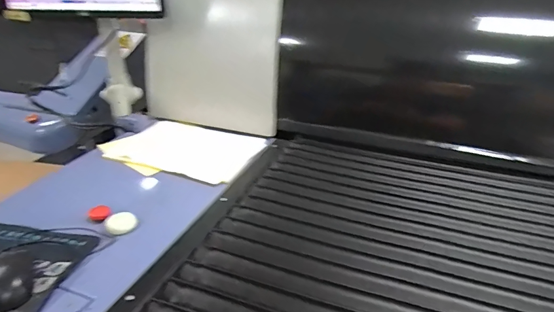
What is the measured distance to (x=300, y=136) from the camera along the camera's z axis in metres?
1.068

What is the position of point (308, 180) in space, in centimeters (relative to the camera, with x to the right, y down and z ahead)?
(6.9, 5.5, 88.8)

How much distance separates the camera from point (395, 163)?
0.978m

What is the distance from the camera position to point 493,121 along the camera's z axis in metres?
1.640

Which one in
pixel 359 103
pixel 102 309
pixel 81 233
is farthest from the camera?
pixel 359 103

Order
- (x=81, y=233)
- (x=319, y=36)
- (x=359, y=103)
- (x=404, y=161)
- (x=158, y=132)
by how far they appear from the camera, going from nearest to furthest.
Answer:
(x=81, y=233) < (x=404, y=161) < (x=158, y=132) < (x=319, y=36) < (x=359, y=103)

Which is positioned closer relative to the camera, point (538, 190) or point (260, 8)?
point (538, 190)

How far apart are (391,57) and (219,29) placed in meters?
0.759

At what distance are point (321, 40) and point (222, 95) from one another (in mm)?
454

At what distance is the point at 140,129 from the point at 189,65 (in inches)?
8.63

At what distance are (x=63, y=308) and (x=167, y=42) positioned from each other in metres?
0.703

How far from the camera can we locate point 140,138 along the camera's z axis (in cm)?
102.0

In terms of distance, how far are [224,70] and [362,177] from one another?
0.502m

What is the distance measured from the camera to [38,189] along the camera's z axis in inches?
32.95

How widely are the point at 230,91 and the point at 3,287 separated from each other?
783mm

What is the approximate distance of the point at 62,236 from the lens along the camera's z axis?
669 mm

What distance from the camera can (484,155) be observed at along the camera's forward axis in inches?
37.14

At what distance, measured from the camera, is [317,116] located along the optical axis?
5.151ft

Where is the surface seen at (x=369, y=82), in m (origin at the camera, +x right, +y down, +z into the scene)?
(0.360, -0.289, 1.575)

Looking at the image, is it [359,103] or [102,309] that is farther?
[359,103]

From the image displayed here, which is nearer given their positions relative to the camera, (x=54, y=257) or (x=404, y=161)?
(x=54, y=257)

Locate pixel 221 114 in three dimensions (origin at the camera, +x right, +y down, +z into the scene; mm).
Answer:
(-167, -127, 1226)

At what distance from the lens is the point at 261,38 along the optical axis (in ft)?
3.710
